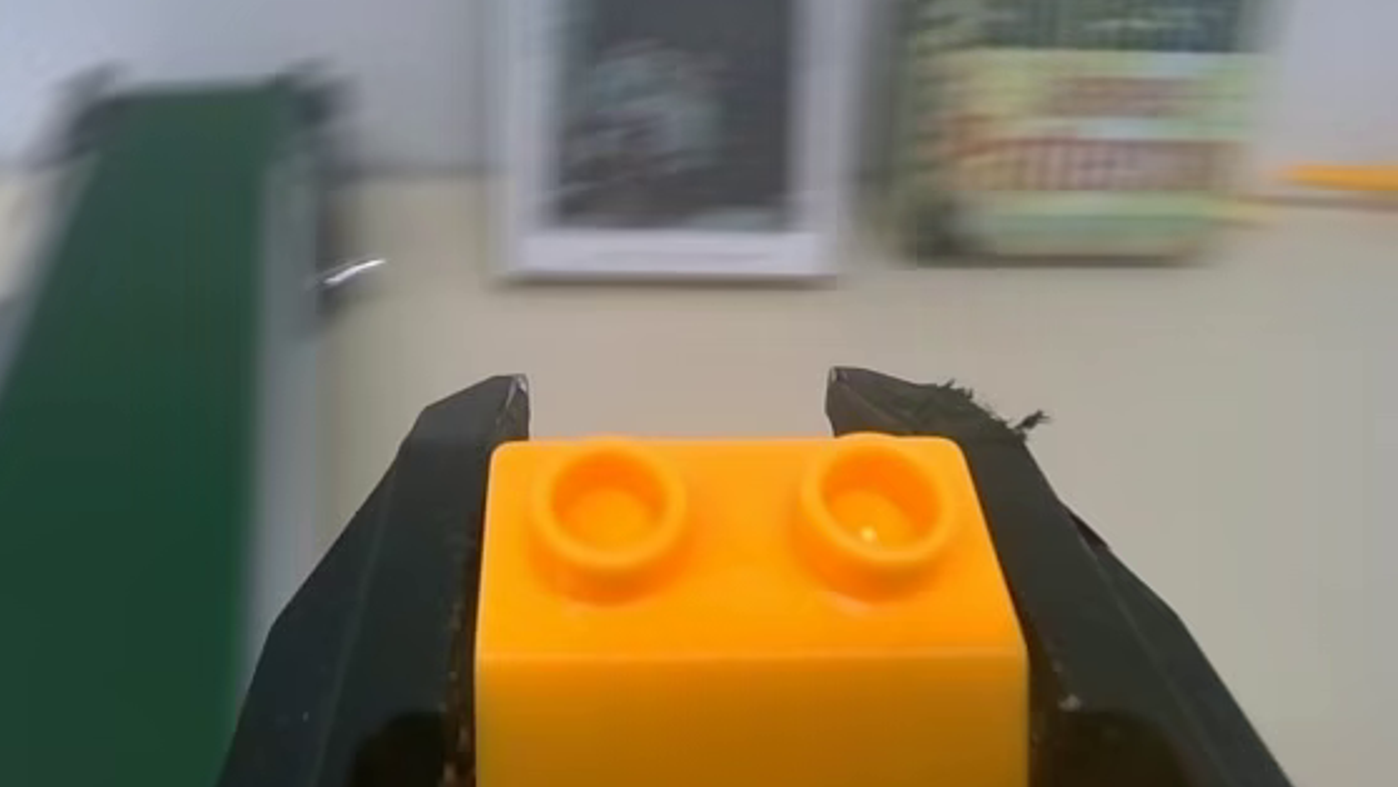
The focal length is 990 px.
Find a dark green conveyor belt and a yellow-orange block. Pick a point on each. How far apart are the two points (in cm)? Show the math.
Dark green conveyor belt: pixel (126, 505), depth ≈ 24.9 cm
Yellow-orange block: pixel (750, 650), depth ≈ 5.9 cm
Gap in the image plane ≈ 13.1 cm
Depth gap = 24.9 - 5.9 = 19.0 cm
Straight-line distance = sqrt(gap in the image plane^2 + depth gap^2) = sqrt(13.1^2 + 19.0^2) = 23.1 cm
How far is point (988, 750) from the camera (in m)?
0.06
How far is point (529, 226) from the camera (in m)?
0.46
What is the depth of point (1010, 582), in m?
0.07
